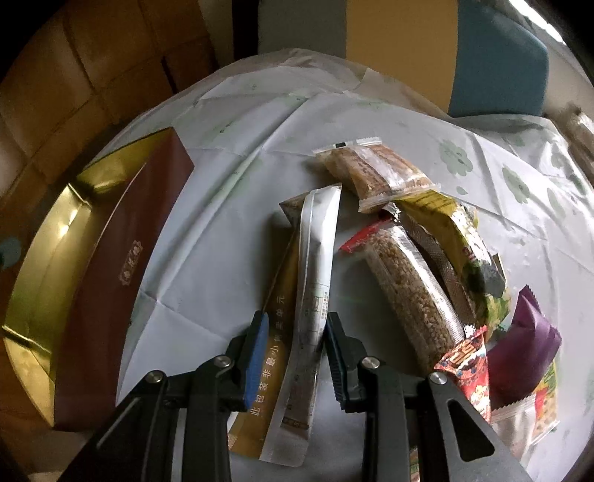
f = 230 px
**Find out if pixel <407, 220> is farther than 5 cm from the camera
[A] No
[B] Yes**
[B]

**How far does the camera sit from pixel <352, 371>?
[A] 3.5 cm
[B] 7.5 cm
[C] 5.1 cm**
[B]

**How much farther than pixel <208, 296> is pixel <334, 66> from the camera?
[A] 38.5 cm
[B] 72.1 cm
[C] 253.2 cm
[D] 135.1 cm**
[A]

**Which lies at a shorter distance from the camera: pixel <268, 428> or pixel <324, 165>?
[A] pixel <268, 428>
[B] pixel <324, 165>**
[A]

